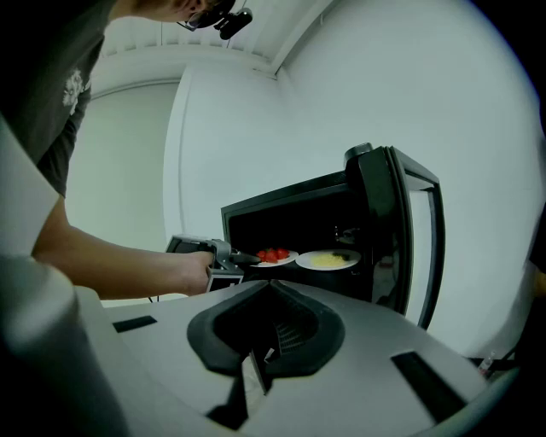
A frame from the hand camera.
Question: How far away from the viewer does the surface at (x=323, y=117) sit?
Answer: 31.9in.

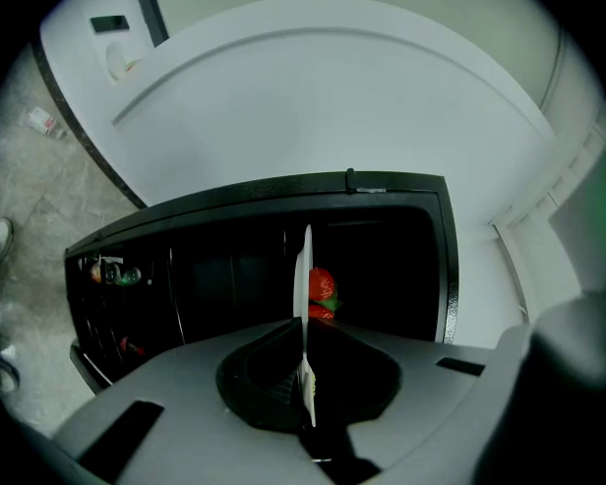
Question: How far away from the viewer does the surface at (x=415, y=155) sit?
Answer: 17.6in.

